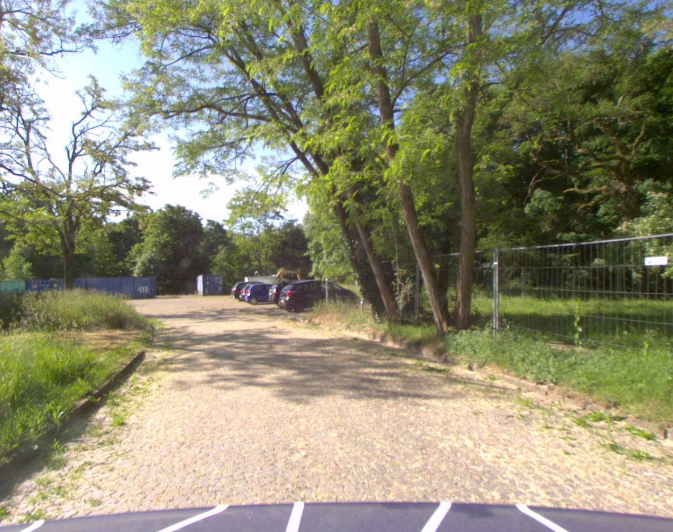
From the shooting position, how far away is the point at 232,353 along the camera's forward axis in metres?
10.4

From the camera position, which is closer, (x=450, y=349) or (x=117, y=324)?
(x=450, y=349)

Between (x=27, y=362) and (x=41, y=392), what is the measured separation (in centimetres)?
50

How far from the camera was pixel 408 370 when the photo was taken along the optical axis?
26.3ft

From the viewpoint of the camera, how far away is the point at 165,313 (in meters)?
25.4

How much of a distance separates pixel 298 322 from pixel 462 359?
11.7m

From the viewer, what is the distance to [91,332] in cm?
1485

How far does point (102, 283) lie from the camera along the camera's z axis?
1846 inches

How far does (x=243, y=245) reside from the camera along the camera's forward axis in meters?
68.8

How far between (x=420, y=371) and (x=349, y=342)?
3.88m

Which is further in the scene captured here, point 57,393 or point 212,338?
point 212,338

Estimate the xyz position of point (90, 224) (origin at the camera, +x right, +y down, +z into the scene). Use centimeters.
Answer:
(-1449, -243, 2435)

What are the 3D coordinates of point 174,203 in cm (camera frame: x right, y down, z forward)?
(-2482, -934, 6418)

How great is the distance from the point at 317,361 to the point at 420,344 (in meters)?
2.39

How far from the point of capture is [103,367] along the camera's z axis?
7.81m

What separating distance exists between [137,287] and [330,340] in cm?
4277

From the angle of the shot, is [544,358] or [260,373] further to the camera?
[260,373]

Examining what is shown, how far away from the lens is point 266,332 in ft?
48.0

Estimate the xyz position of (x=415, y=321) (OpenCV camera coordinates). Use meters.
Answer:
(2.07, 1.49, 11.84)

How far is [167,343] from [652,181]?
29169 mm

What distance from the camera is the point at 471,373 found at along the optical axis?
7577 millimetres

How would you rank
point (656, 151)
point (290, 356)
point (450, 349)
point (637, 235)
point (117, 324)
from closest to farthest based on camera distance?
point (450, 349), point (290, 356), point (117, 324), point (637, 235), point (656, 151)

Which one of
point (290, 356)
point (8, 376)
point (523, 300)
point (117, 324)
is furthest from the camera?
point (523, 300)
